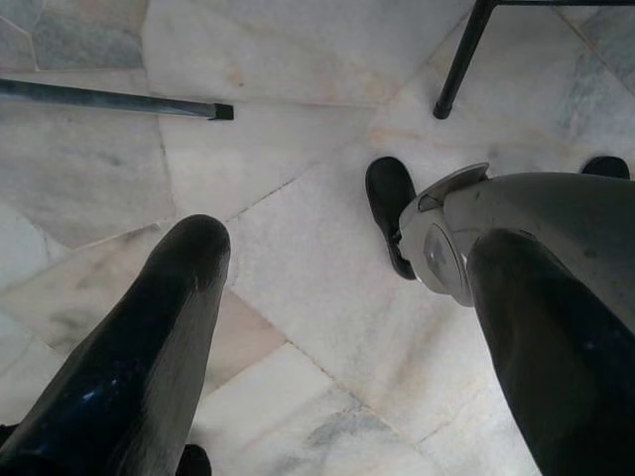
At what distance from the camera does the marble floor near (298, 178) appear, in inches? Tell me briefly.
22.2 in.
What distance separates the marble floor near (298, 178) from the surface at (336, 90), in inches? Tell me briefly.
Estimated: 5.1 in.
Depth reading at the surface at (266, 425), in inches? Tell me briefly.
Close to 24.3 in.
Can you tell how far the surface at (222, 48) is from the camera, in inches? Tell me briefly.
Roughly 21.1 in from the viewpoint.
